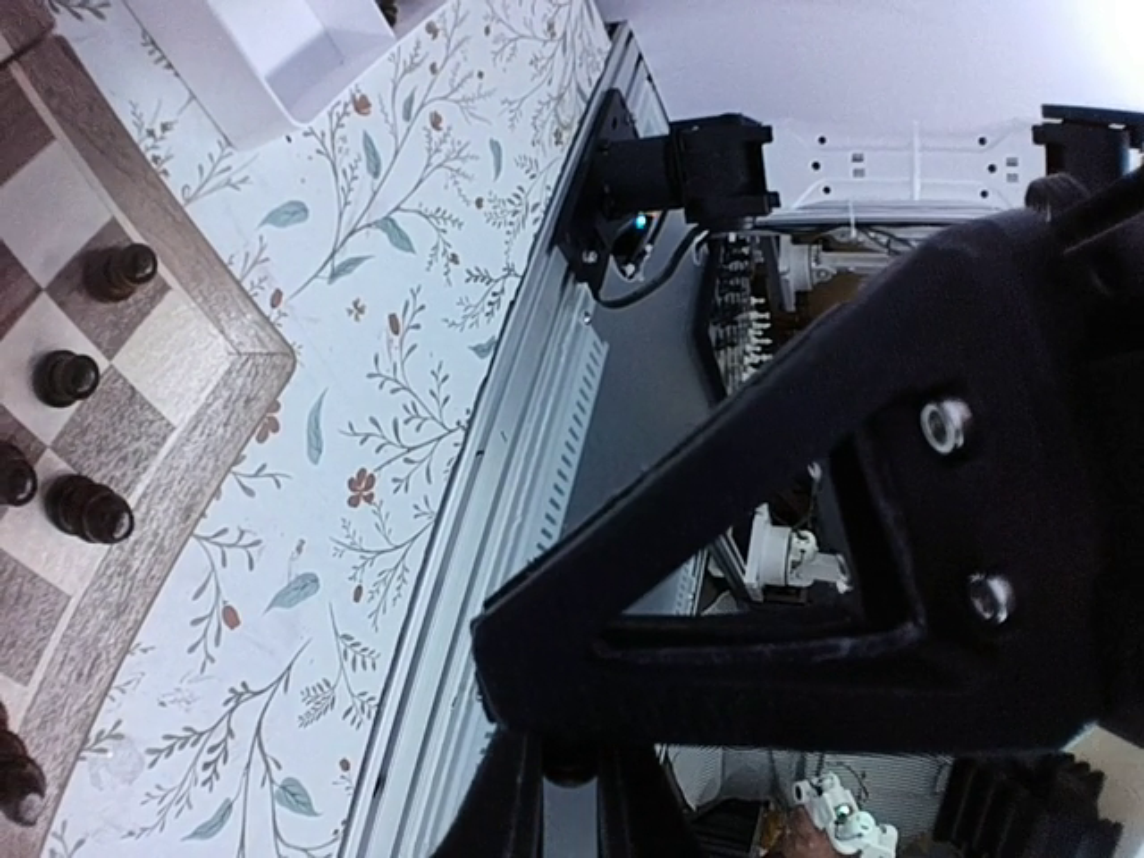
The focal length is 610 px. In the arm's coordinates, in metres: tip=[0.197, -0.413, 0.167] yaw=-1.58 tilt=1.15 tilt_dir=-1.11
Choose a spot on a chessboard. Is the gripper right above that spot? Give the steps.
Chessboard: pixel (192, 365)
Going straight down, the gripper lands at: (169, 584)
Error right in the picture ≈ 0.011 m
Error up in the picture ≈ 0.068 m
Picture right, in the arm's axes = (cos(yaw), sin(yaw)) = (cos(-1.58), sin(-1.58)) = (-0.009, -1.000)
Picture up, in the arm's axes = (-sin(yaw), cos(yaw)) = (1.000, -0.009)
Move = error right × picture right + error up × picture up = 0.011 × (-0.009, -1.000) + 0.068 × (1.000, -0.009) = (0.068, -0.012) m
Target = tip + move = (0.197, -0.413) + (0.068, -0.012) = (0.265, -0.425) m
Distance to move = √(0.068² + (-0.012)²) = 0.069 m
Lined up (within 0.02 m)? 0.069 ≥ 0.02, so no
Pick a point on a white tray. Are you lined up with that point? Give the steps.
White tray: pixel (224, 58)
Going straight down, the gripper lands at: (169, 584)
Error right in the picture ≈ 0.006 m
Error up in the picture ≈ 0.172 m
Picture right, in the arm's axes = (cos(yaw), sin(yaw)) = (cos(-1.58), sin(-1.58)) = (-0.009, -1.000)
Picture up, in the arm's axes = (-sin(yaw), cos(yaw)) = (1.000, -0.009)
Move = error right × picture right + error up × picture up = 0.006 × (-0.009, -1.000) + 0.172 × (1.000, -0.009) = (0.172, -0.008) m
Target = tip + move = (0.197, -0.413) + (0.172, -0.008) = (0.369, -0.421) m
Distance to move = √(0.172² + (-0.008)²) = 0.172 m
Lined up (within 0.02 m)? 0.172 ≥ 0.02, so no
